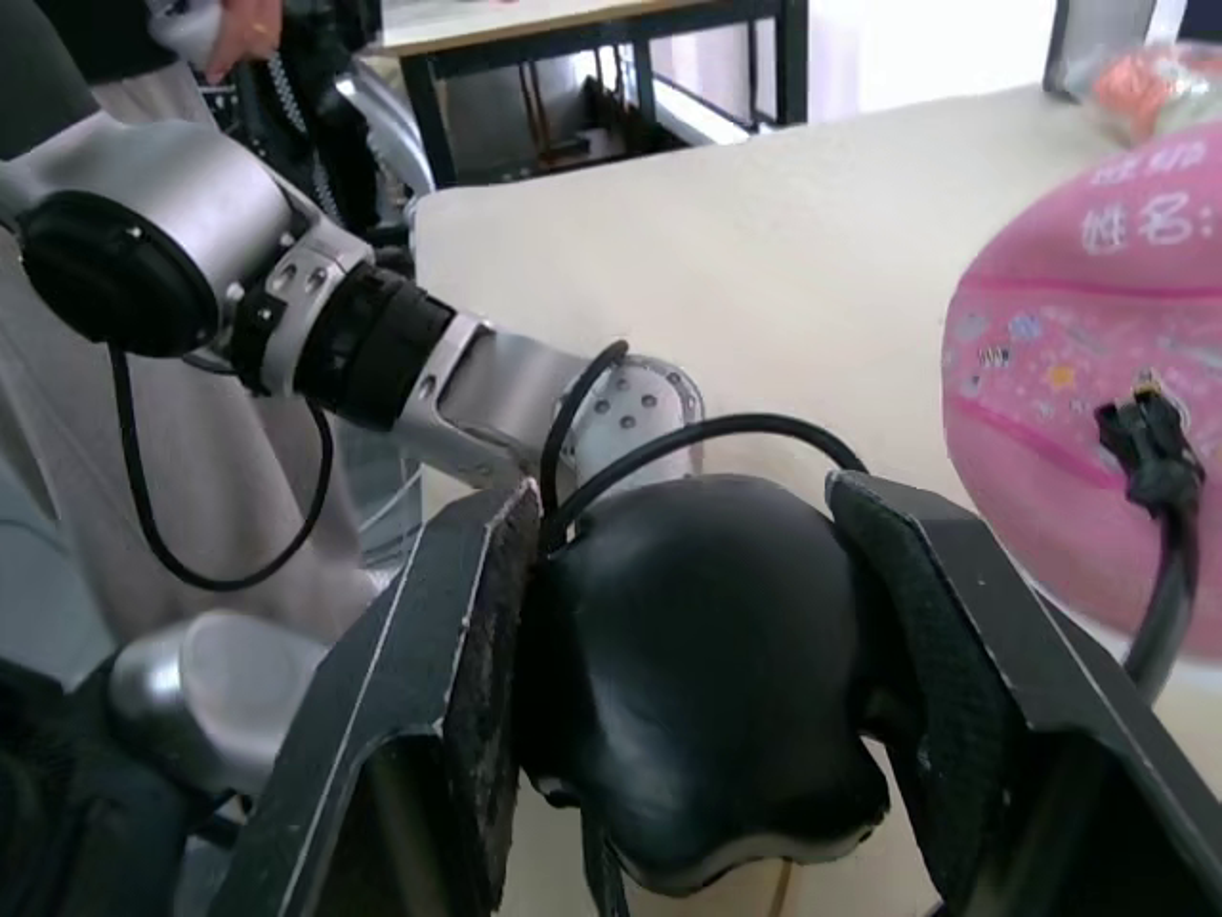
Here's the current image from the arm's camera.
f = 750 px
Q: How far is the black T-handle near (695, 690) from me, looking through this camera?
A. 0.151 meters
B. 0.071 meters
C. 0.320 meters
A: B
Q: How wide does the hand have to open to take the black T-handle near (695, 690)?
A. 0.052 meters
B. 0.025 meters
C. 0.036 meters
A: C
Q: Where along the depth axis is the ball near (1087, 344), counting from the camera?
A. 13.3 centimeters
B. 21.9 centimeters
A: B
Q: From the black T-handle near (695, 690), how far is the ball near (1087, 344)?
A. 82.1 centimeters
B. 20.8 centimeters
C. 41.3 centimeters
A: B
